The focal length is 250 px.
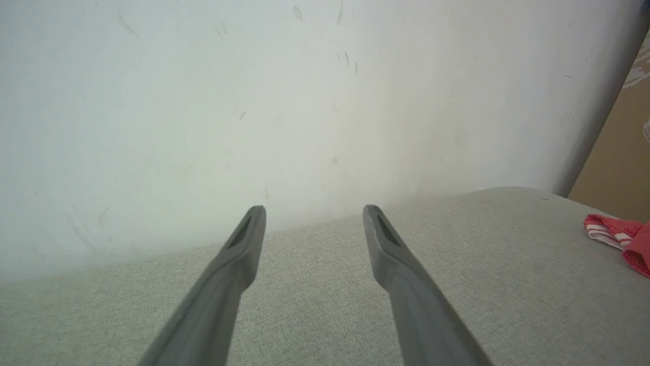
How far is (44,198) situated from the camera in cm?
30.9

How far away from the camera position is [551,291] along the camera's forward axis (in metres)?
0.212

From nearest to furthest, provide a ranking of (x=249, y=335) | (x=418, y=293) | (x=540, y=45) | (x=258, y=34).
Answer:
(x=418, y=293)
(x=249, y=335)
(x=258, y=34)
(x=540, y=45)

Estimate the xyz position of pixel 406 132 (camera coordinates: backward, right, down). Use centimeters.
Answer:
(-50.0, 16.3, -8.8)

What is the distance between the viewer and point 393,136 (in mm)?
491

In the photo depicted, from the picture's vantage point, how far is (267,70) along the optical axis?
352 millimetres

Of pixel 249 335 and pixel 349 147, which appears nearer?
pixel 249 335

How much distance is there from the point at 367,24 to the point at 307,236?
328mm

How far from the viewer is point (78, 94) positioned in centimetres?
28.1

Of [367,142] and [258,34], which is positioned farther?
[367,142]

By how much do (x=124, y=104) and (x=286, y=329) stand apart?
0.320 m

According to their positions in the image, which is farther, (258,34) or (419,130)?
(419,130)

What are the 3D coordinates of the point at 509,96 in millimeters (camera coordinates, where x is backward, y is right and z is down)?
(-586, 438, -191)

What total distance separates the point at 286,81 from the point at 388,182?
296 mm

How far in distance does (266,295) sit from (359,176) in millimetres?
324

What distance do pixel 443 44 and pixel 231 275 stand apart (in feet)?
1.726

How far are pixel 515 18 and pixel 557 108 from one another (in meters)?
0.352

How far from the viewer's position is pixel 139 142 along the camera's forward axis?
326 mm

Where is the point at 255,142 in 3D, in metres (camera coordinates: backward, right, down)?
(-0.387, -0.107, -0.052)

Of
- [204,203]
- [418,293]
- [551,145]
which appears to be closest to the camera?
[418,293]

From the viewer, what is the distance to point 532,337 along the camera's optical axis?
171 mm

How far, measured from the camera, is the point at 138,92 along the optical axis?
0.996 ft

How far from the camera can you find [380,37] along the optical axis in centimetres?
40.0
